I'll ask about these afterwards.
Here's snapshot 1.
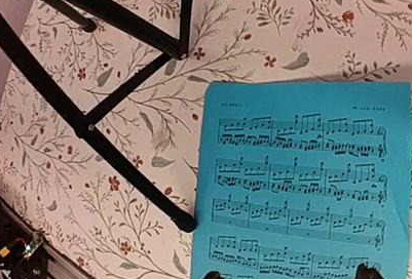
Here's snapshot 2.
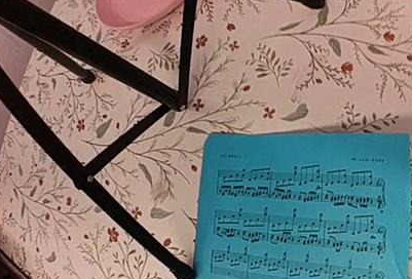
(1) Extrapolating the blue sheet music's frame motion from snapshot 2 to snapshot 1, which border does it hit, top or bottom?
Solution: top
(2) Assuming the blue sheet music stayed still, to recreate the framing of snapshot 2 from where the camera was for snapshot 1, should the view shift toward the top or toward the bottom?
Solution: toward the top
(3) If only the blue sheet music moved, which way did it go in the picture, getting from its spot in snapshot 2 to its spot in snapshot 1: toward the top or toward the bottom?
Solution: toward the top
